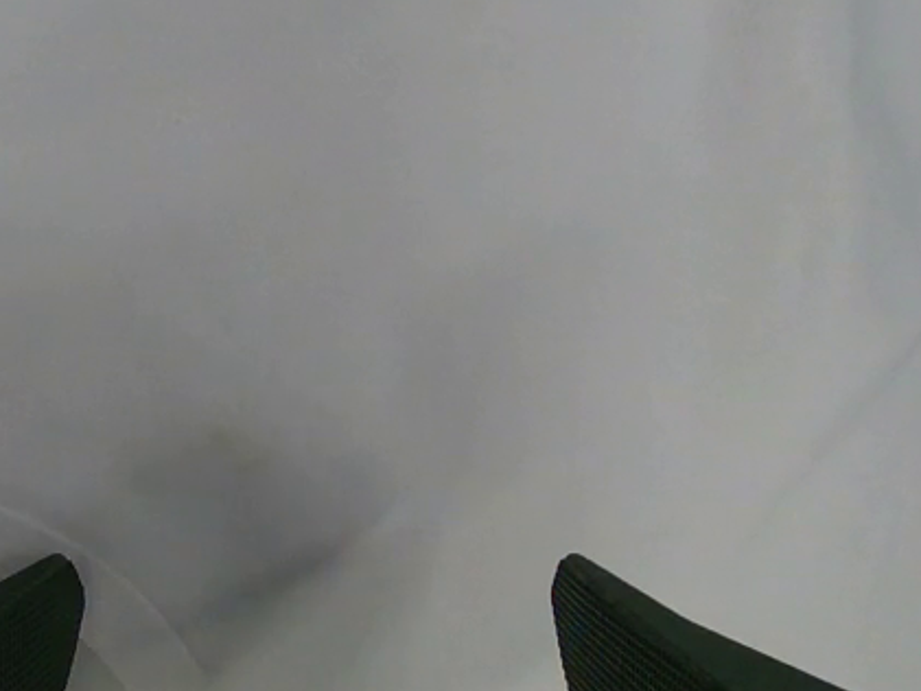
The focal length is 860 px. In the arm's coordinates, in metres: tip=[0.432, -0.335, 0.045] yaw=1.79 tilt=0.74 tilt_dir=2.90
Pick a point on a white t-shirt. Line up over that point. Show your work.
White t-shirt: at (313, 280)
Where the gripper would land: (273, 536)
Gap right in the image ≈ 0.008 m
Gap up in the image ≈ 0.049 m
Image right, in the arm's axes = (cos(yaw), sin(yaw)) = (cos(1.79), sin(1.79)) = (-0.217, 0.976)
Image up, in the arm's axes = (-sin(yaw), cos(yaw)) = (-0.976, -0.217)
Move = gap right × image right + gap up × image up = 0.008 × (-0.217, 0.976) + 0.049 × (-0.976, -0.217) = (-0.050, -0.003) m
Goal = tip + move = (0.432, -0.335) + (-0.050, -0.003) = (0.382, -0.338) m
Distance to move = √((-0.050)² + (-0.003)²) = 0.050 m
Lined up before moving (within 0.02 m)? 0.050 ≥ 0.02, so no
